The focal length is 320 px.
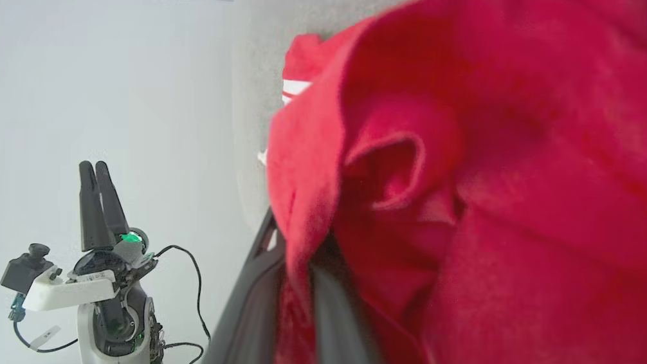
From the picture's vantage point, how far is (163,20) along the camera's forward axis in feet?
2.838

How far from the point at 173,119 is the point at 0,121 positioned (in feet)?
1.344

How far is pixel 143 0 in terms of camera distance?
0.836 m

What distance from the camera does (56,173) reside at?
0.731 metres

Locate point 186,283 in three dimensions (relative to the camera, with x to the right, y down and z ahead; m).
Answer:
(-0.384, 0.285, 0.841)

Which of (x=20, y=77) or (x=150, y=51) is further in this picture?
(x=150, y=51)

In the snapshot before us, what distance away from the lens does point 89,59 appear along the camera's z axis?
778 millimetres

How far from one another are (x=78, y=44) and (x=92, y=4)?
11.2 centimetres

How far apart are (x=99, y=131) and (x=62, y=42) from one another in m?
0.241

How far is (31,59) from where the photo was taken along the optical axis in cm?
69.5

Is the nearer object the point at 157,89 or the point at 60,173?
the point at 60,173

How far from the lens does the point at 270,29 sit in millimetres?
362

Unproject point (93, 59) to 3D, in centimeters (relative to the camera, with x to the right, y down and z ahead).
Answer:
(-61.4, -33.0, 78.2)

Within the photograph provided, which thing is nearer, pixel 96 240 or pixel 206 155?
pixel 96 240

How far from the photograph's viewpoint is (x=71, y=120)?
0.764 meters

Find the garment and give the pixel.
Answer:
(492,190)

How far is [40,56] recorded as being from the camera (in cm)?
71.0

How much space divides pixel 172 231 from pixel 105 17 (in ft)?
2.017
